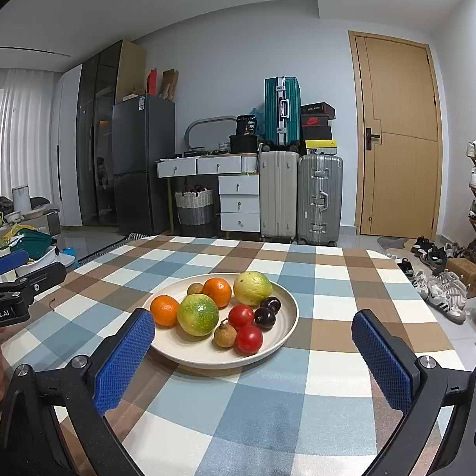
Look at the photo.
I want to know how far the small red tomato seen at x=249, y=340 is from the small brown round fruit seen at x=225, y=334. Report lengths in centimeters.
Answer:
2.8cm
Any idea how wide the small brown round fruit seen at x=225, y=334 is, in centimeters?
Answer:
2.6cm
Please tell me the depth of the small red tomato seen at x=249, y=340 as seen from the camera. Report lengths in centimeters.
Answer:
23.1cm
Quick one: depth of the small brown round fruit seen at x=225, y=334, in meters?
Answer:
0.243m
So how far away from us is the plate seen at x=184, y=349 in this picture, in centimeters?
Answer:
24.4cm
